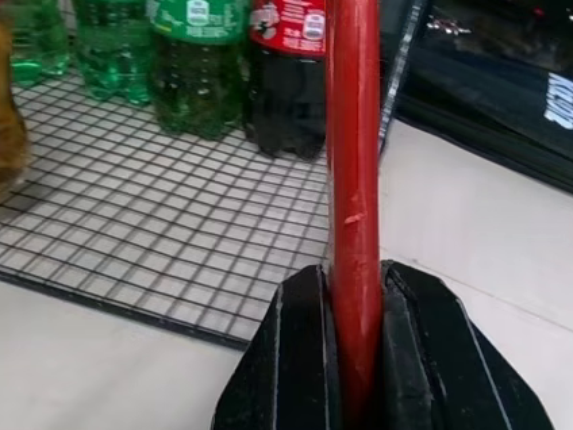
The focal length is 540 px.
Operator: At what distance from the camera does the spot at [385, 308] appear?
A. 32 millimetres
B. 74 millimetres
C. 49 millimetres
Robot: B
Operator: Camera distance of the spot at [360, 392]?
A. 44 millimetres
B. 18 millimetres
C. 28 millimetres
D. 70 millimetres
Robot: D
Operator: Next, the distance between the spot at [179, 149] and the spot at [47, 210].
A. 147 millimetres
B. 98 millimetres
Robot: B
Operator: Give the depth of the spot at [466, 77] relative to the camera.
A. 255 millimetres
B. 443 millimetres
C. 147 millimetres
Robot: B
Operator: How much distance separates the camera from the spot at [538, 145]?
A. 1400 millimetres
B. 608 millimetres
C. 401 millimetres
D. 923 millimetres
Robot: C
Operator: Check which of the spot at [179, 149] and the spot at [541, 352] is farther from the camera.
A. the spot at [541, 352]
B. the spot at [179, 149]
Robot: B
Operator: How far is the spot at [47, 210] from me, looking through this camera?
A. 59 millimetres
B. 28 millimetres
C. 253 millimetres
D. 122 millimetres
Robot: C
